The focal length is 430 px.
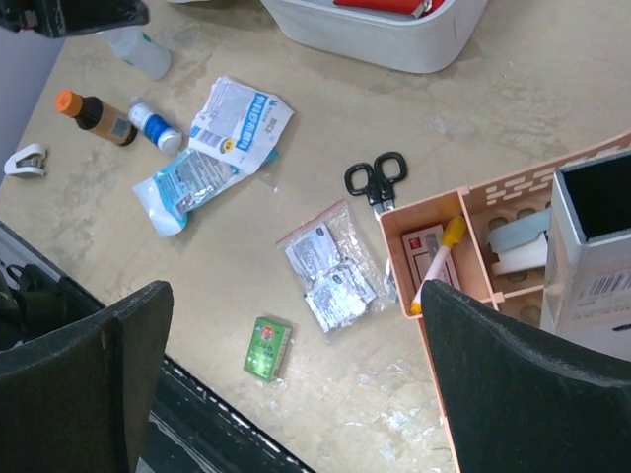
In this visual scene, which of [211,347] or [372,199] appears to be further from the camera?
[211,347]

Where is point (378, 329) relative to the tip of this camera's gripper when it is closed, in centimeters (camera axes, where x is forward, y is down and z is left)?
(26.1, 7.1, -6.6)

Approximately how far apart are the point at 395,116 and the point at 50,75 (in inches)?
22.85

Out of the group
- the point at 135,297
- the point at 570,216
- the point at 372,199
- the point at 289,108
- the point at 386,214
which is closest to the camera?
the point at 570,216

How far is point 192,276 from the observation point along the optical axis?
19.80 inches

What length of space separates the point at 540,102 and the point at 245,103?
0.299 meters

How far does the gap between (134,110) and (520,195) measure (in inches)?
18.03

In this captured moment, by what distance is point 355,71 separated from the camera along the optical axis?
1.526 ft

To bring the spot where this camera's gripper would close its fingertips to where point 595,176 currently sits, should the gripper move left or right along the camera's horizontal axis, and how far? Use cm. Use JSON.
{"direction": "right", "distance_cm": 7.1}

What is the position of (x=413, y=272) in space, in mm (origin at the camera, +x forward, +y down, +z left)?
(389, 33, -88)

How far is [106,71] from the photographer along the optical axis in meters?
0.621

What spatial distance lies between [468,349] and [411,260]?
11.30 inches

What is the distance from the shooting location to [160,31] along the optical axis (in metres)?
0.592

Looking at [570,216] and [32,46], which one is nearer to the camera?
[570,216]

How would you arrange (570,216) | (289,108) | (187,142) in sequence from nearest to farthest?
(570,216) < (289,108) < (187,142)

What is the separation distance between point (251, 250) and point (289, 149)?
0.397ft

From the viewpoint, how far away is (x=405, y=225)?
14.77 inches

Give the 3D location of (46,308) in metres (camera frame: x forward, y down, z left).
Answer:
(0.530, 0.093, 0.344)

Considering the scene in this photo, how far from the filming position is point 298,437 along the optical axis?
423 mm

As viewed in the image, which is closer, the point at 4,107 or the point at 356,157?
the point at 356,157

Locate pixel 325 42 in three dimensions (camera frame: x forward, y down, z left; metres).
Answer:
(0.455, -0.205, -0.010)

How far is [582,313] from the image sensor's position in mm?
143

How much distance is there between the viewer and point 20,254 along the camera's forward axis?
62.6 cm

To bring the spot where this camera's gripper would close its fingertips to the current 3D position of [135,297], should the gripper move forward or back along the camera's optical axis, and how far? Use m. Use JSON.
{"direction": "back", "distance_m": 0.028}

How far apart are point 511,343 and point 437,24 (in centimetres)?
34.2

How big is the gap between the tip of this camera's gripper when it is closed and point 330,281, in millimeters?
278

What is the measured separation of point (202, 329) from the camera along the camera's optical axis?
1.593ft
